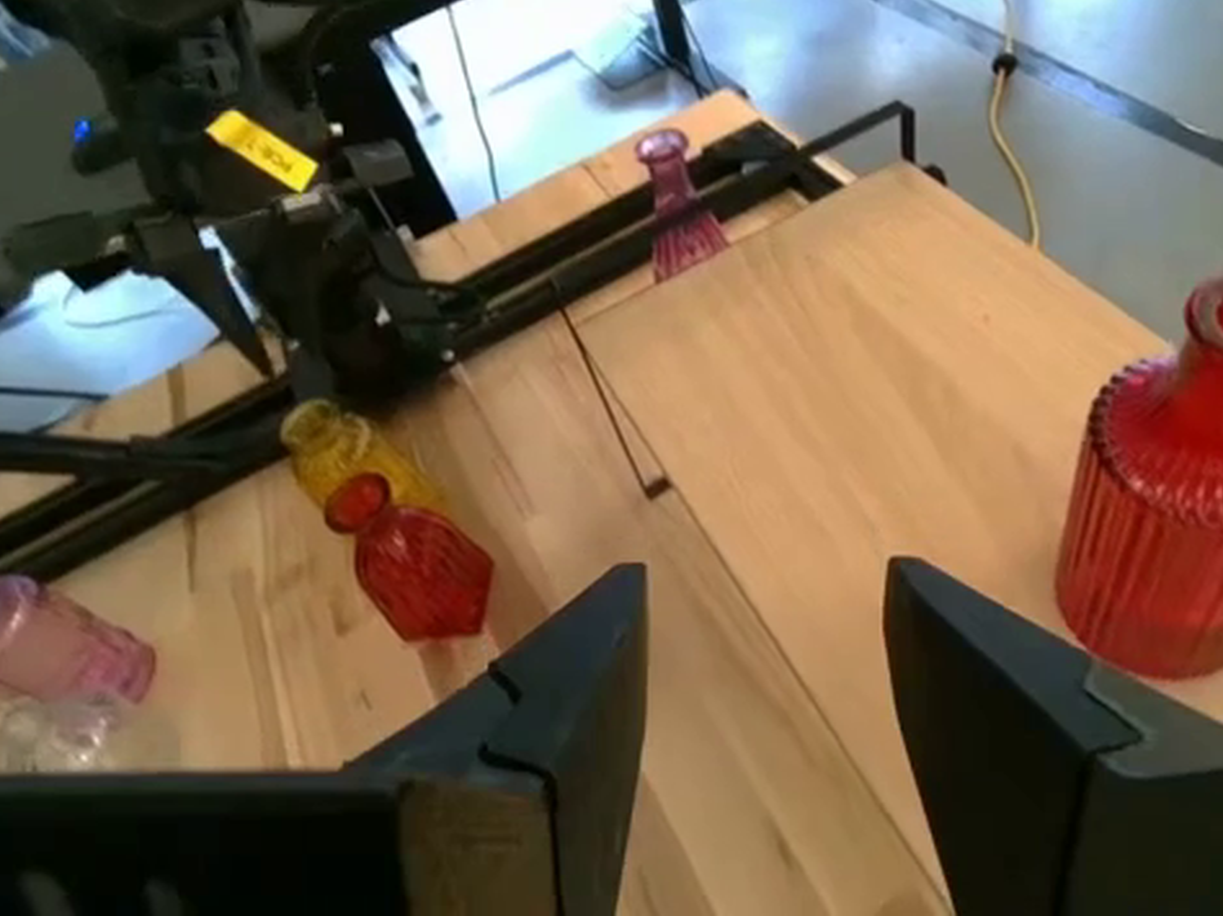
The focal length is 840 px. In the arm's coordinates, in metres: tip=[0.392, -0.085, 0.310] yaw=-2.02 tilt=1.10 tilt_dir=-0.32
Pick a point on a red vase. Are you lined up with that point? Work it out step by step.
Red vase: at (1211, 478)
Spot straight below the gripper: (876, 912)
Gap right in the image ~ 0.095 m
Gap up in the image ~ 0.066 m
Image right, in the arm's axes = (cos(yaw), sin(yaw)) = (cos(-2.02), sin(-2.02)) = (-0.434, -0.901)
Image up, in the arm's axes = (-sin(yaw), cos(yaw)) = (0.901, -0.434)
Move = gap right * image right + gap up * image up = 0.095 * (-0.434, -0.901) + 0.066 * (0.901, -0.434) = (0.018, -0.114) m
New position = tip + move = (0.392, -0.085) + (0.018, -0.114) = (0.410, -0.199) m
Distance to move = sqrt(0.018**2 + (-0.114)**2) = 0.115 m
Lined up (within 0.02 m)? 0.115 >= 0.02, so no
